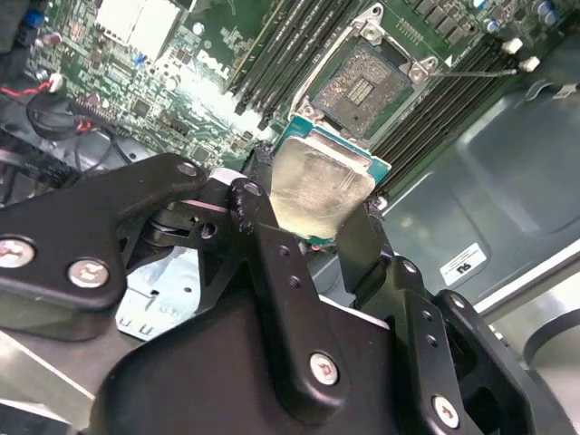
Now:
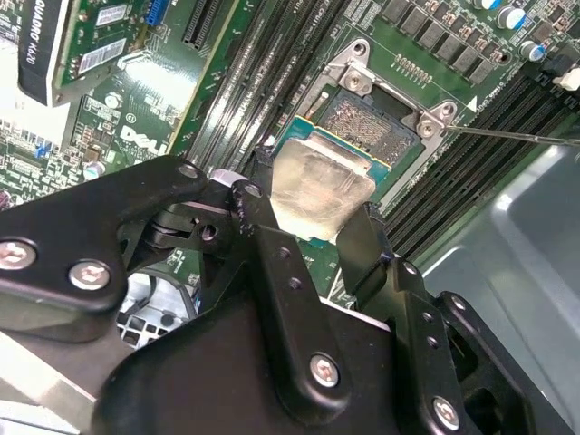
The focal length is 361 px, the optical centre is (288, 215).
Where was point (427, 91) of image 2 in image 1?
[418, 47]
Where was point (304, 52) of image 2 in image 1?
[338, 9]
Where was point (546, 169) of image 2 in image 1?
[496, 115]
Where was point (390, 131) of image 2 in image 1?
[390, 74]
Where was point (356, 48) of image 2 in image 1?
[374, 10]
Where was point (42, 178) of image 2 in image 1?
[128, 86]
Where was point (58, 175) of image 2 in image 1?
[142, 84]
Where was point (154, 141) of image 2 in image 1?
[221, 65]
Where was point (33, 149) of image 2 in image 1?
[128, 60]
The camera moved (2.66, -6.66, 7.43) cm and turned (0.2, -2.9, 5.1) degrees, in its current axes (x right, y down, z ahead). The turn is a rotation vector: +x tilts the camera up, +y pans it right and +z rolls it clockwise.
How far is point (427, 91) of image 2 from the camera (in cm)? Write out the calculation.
Same point in image 1: (418, 47)
Lens distortion: small
Corrected for the turn = (418, 47) rotated by (-0.2, 2.9, -5.1) degrees = (423, 34)
Disparity in y = 34 − 91 = -57 px
Pixels from centre = 34 − 215 = -181 px
Depth = (focal length × move down − pixels from centre × move ahead) ÷ disparity = (361 × (-6.66) − (-181) × 7.43) ÷ (-57) = (-2404.26 − (-1344.83)) ÷ (-57) = -1059.43 ÷ (-57) = 18.6 cm
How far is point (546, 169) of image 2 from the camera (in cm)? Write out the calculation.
Same point in image 1: (496, 115)
Lens distortion: small
Corrected for the turn = (496, 115) rotated by (-0.2, 2.9, -5.1) degrees = (511, 94)
Disparity in y = 94 − 169 = -75 px
Pixels from centre = 94 − 215 = -121 px
Depth = (focal length × move down − pixels from centre × move ahead) ÷ disparity = (361 × (-6.66) − (-121) × 7.43) ÷ (-75) = (-2404.26 − (-899.03)) ÷ (-75) = -1505.23 ÷ (-75) = 20.1 cm
